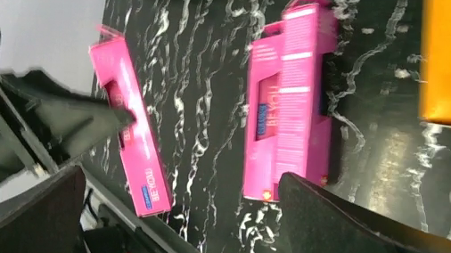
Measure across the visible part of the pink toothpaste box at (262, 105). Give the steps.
Actual size ≈ 17.6 cm
Opposite edges: (259, 199), (266, 26)
Apparent size = √((266 - 259)² + (199 - 26)²) = 173 px
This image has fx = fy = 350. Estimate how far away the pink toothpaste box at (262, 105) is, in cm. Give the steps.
Distance = focal length · actual size / apparent size = 350 · 17.6 / 173 = 35.6 cm
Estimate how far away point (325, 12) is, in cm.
30.4
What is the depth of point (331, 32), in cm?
31.1
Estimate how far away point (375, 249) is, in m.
0.073
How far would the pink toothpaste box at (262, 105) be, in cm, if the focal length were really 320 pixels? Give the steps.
Distance = focal length · actual size / apparent size = 320 · 17.6 / 173 = 32.6 cm
